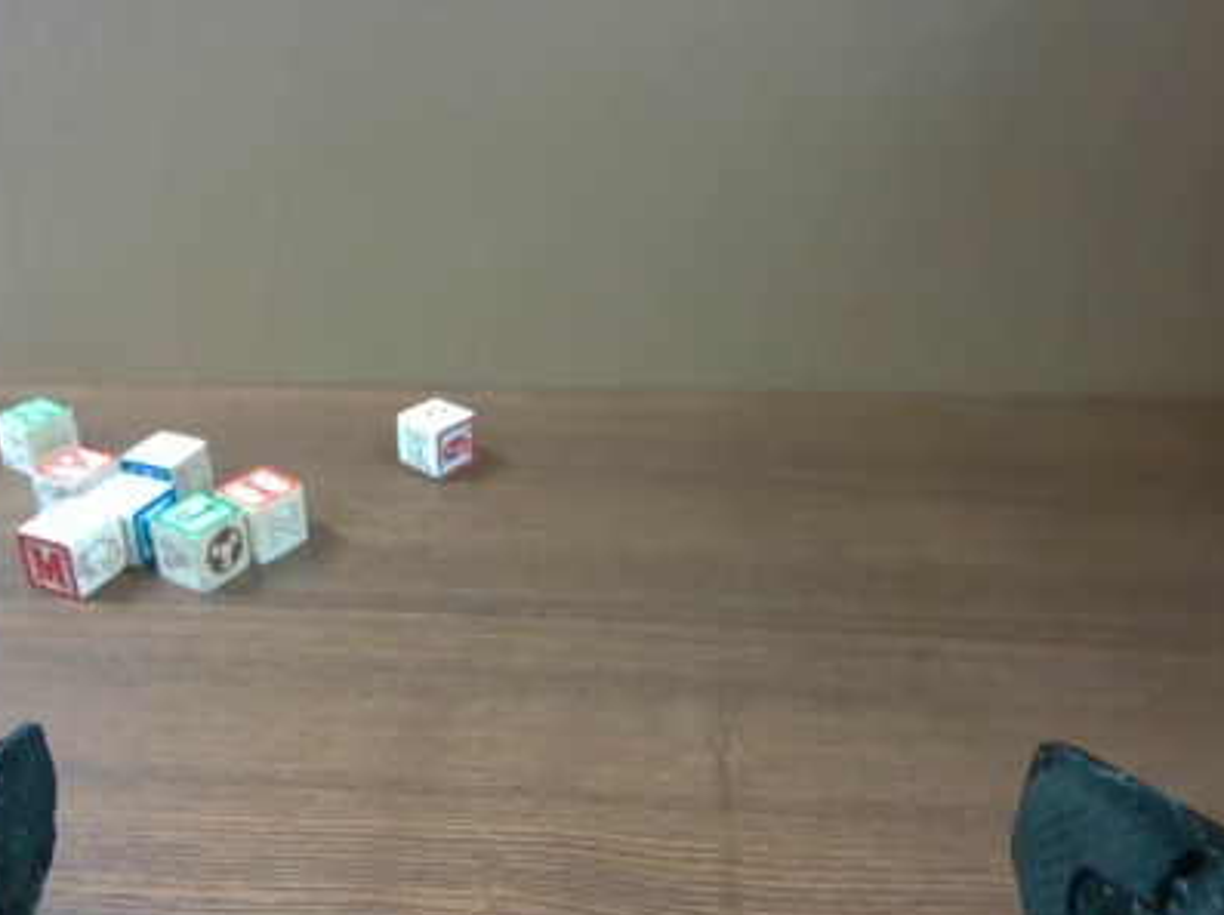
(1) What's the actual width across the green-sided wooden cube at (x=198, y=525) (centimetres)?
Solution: Roughly 3.8 centimetres.
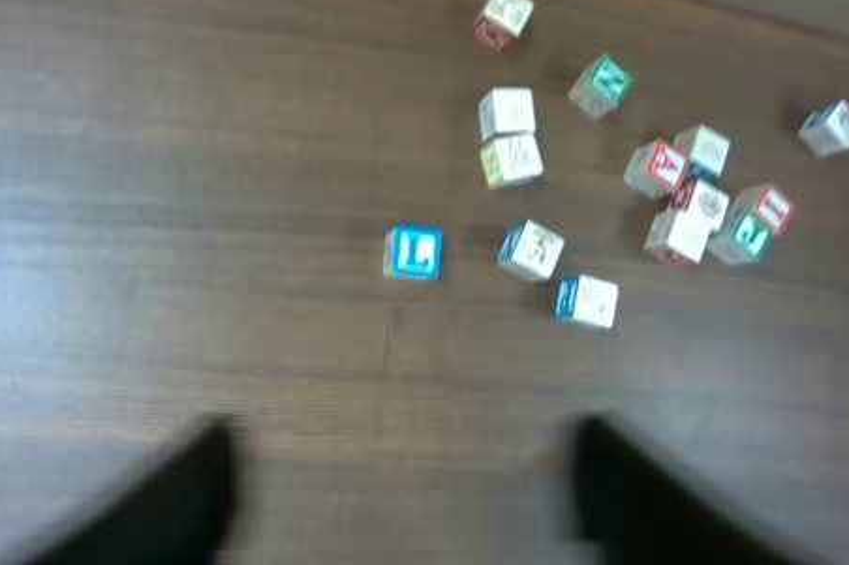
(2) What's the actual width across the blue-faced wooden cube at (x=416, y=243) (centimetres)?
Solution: Roughly 3.5 centimetres.
